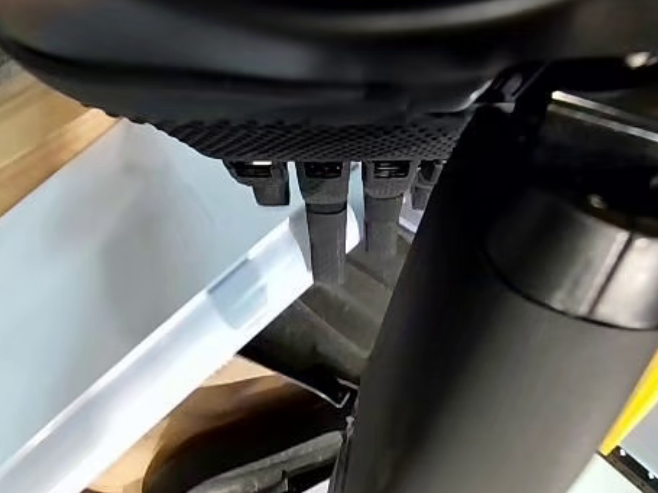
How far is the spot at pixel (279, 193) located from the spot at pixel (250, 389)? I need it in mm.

about 254 millimetres

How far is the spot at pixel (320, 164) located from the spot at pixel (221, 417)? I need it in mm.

about 291 millimetres

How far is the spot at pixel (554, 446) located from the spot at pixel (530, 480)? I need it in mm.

about 8 millimetres

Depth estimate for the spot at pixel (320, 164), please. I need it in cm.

about 12.0 centimetres

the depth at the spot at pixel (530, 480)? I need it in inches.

about 2.4 inches

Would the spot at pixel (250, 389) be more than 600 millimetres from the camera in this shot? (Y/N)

N

